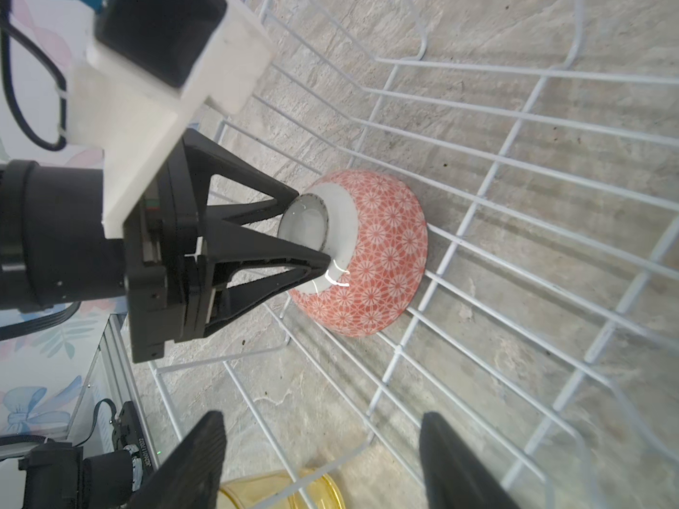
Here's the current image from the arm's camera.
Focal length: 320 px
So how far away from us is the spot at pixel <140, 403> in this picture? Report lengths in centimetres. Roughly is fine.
48

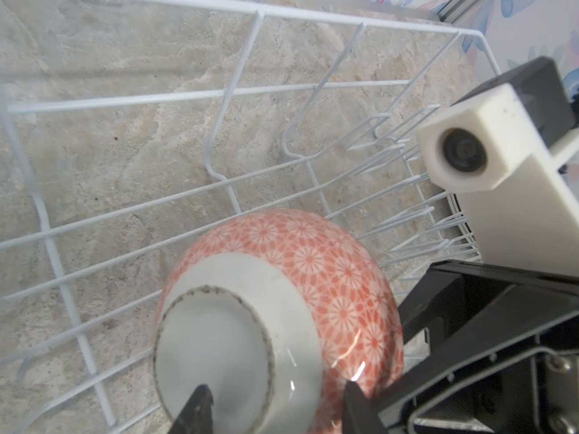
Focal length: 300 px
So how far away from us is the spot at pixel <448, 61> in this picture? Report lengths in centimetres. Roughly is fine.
56

